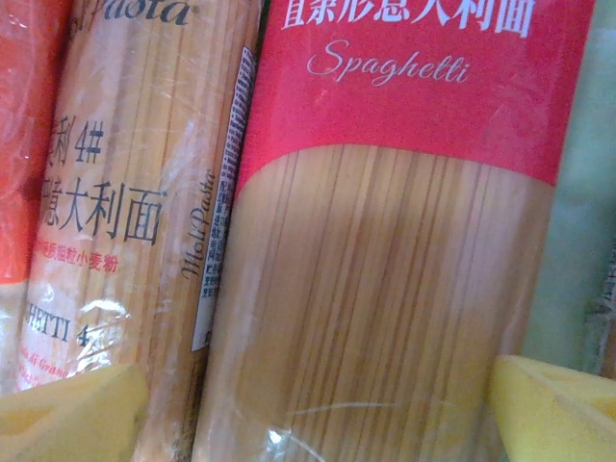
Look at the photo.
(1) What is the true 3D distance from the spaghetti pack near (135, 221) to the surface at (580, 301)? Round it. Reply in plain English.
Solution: The estimated distance from the surface at (580, 301) to the spaghetti pack near (135, 221) is 12 cm.
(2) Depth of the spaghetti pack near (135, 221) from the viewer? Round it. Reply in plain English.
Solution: The spaghetti pack near (135, 221) has a depth from the camera of 10 cm.
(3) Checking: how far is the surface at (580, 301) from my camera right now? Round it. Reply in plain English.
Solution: The surface at (580, 301) lies at roughly 10 cm from the camera.
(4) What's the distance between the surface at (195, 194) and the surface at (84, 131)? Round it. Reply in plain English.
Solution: The actual distance between the surface at (195, 194) and the surface at (84, 131) is close to 4 cm.
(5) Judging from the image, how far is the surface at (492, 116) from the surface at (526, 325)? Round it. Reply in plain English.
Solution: Measured point to point, the surface at (492, 116) and the surface at (526, 325) are 5 cm apart.
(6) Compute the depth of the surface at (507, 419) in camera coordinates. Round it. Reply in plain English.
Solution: The z-distance from the camera to the surface at (507, 419) is 9 cm.
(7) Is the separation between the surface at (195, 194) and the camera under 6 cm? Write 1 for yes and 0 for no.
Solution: 0
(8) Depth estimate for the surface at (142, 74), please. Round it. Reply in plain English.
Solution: The distance between the lens and the surface at (142, 74) is 10 cm.
